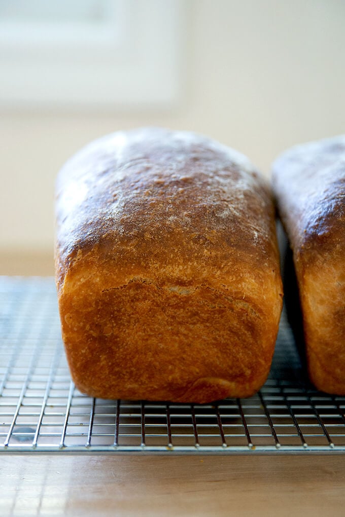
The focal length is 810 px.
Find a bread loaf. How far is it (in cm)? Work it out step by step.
Position in the image: (167, 268)
Endpoints: (144, 130), (187, 401)
Apparent span = sqrt((187 - 144)^2 + (401 - 130)^2) = 274 px
Physical span ≈ 14.0 cm
Distance from the camera = focal length * physical span / apparent span = 810 * 14.0 / 274 = 41.4 cm
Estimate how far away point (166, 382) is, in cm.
41.6
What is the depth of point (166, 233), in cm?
40.5
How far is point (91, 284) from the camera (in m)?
0.398
